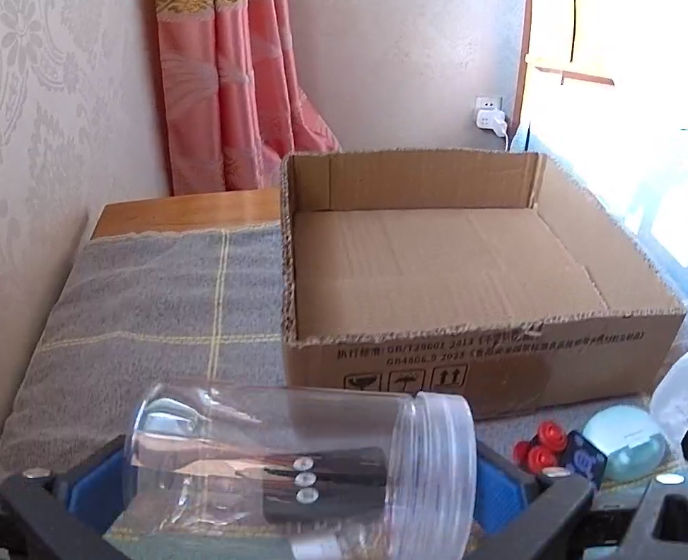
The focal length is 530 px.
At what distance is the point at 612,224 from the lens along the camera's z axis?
36.9cm

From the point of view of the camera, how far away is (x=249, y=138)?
3.125ft

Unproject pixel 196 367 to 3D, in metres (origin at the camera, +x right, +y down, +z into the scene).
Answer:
(-0.099, 0.059, 0.341)

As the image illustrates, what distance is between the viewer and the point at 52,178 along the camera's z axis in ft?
1.40

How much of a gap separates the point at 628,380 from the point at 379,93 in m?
1.33

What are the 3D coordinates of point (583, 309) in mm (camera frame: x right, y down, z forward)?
(186, 20, 378)

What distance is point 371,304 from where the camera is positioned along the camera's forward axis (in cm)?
37.5

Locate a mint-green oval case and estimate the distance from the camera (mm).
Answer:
(623, 444), 271 mm

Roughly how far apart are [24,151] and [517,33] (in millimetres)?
1467

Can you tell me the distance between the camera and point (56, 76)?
16.84 inches

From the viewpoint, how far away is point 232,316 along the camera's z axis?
1.268 feet

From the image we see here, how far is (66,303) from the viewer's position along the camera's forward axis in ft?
1.28

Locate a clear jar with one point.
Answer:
(298, 473)

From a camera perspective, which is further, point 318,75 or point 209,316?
point 318,75

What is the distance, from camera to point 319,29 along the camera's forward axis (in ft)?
4.43

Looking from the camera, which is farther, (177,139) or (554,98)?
(554,98)

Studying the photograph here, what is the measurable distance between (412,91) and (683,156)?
0.81 meters

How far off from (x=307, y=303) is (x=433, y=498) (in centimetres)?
26.3

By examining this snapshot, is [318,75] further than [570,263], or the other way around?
[318,75]
